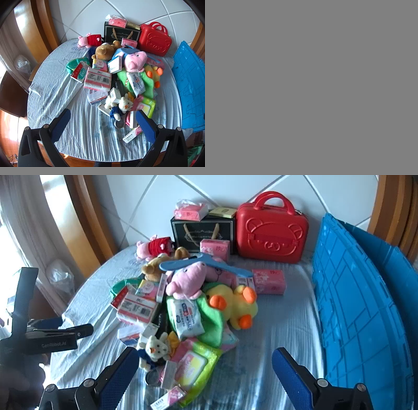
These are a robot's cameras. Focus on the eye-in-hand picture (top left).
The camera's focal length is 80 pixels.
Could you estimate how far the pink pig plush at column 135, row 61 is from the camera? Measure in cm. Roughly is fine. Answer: 30 cm from the camera.
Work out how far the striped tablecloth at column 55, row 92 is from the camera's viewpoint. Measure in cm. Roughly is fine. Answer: It's 39 cm away.
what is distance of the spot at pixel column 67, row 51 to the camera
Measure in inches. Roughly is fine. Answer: The spot at pixel column 67, row 51 sits about 22 in away.
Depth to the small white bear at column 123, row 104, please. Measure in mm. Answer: It's roughly 298 mm from the lens.
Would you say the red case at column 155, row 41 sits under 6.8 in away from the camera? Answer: no
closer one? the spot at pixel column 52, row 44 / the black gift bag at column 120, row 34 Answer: The black gift bag at column 120, row 34, by the look of it.
